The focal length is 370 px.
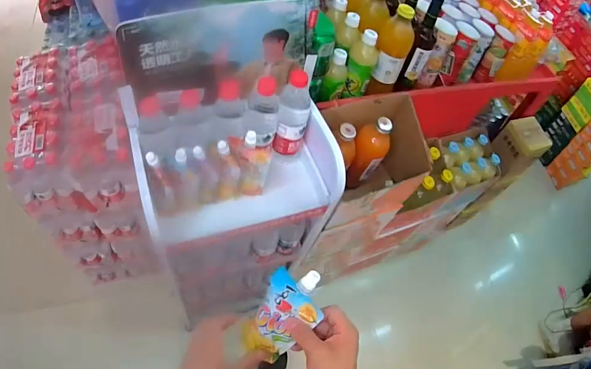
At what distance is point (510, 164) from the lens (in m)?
1.351

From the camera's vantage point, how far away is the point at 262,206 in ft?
2.431

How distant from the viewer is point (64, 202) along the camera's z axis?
0.832 metres

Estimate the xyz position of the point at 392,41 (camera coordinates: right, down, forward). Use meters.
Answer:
(0.234, -0.324, 0.785)

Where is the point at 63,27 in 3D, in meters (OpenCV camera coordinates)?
(-0.993, -0.728, 1.294)

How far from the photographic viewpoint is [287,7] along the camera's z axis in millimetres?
532

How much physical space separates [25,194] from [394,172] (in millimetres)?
1000

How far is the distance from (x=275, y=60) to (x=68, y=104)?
2.007 ft

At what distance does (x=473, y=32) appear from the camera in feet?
2.865

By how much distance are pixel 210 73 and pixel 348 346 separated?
0.448 m

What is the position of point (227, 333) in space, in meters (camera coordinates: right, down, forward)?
(-0.081, 0.191, 0.439)

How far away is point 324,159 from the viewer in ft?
2.316

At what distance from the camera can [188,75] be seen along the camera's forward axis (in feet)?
1.805

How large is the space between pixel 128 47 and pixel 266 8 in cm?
21.5

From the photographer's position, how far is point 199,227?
0.679m

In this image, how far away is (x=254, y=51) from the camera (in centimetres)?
57.1
